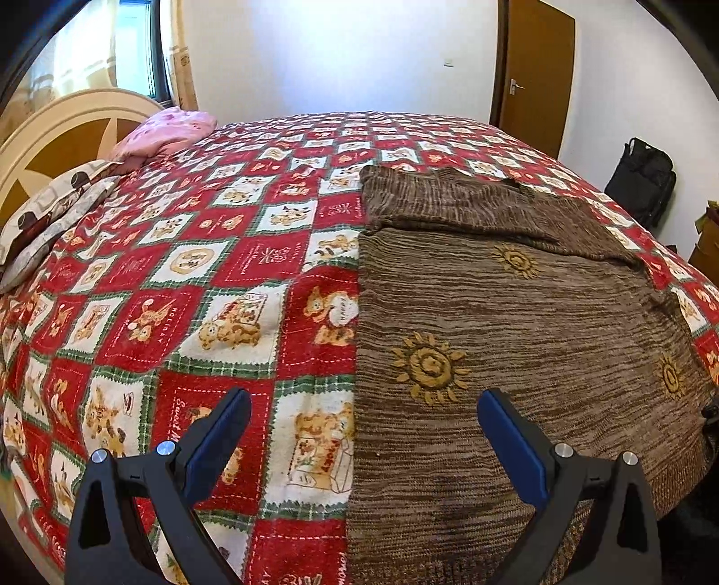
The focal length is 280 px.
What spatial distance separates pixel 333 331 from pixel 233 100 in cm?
211.3

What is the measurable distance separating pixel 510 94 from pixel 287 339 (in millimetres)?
2557

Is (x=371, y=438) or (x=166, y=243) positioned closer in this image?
(x=371, y=438)

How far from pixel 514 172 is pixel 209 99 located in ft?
6.653

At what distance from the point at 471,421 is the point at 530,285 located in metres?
0.145

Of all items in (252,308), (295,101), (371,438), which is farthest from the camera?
(295,101)

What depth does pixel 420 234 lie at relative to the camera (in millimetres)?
256

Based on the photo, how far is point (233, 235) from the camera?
0.286m

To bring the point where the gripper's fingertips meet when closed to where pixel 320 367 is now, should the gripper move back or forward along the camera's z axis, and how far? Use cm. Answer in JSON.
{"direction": "forward", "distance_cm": 4.3}

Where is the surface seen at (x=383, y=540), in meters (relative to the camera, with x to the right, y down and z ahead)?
(0.010, 0.112, 0.099)

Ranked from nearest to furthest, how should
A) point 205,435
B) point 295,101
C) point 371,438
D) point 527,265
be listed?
point 205,435 < point 371,438 < point 527,265 < point 295,101

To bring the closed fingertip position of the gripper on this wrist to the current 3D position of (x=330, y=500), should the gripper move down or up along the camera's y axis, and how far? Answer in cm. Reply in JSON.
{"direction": "down", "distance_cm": 6.7}

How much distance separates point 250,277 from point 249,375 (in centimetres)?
9.9

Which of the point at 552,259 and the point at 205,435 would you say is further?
the point at 552,259

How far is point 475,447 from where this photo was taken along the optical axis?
138 mm

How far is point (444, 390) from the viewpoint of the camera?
164 mm

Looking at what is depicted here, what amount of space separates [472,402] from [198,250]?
29.6 cm

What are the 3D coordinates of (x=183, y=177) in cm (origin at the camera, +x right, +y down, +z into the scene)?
(-41.9, -31.0, 49.7)

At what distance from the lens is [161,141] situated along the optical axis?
72.9 centimetres

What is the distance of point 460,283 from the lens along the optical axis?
0.220m

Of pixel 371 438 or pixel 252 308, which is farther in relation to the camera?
pixel 252 308

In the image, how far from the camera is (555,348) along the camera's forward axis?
178mm

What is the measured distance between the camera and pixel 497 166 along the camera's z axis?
494mm

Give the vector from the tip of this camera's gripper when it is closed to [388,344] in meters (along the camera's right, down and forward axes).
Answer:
(0.018, -0.011, 0.052)

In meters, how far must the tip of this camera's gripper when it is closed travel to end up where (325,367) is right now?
0.049

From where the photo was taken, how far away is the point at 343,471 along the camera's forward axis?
134mm

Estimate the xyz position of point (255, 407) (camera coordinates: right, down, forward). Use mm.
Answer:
(-64, 59, 152)
